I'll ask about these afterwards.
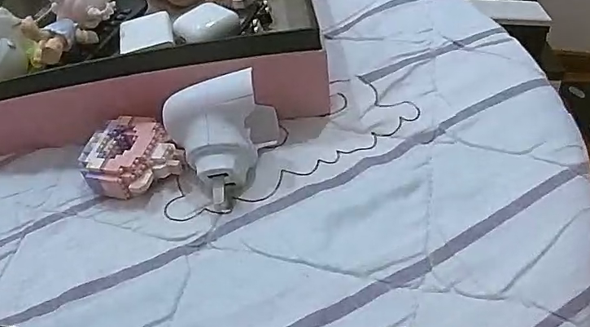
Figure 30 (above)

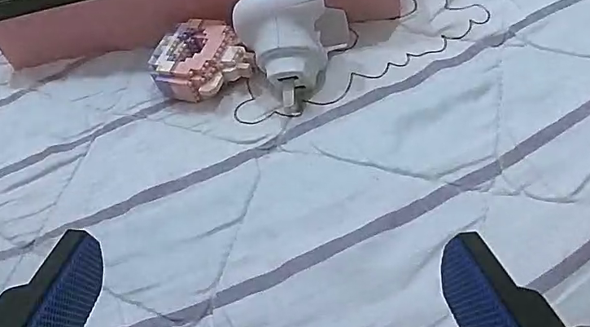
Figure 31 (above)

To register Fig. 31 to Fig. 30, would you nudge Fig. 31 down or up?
down

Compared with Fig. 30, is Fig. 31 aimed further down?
yes

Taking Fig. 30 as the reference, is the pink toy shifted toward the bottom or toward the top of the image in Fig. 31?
toward the top

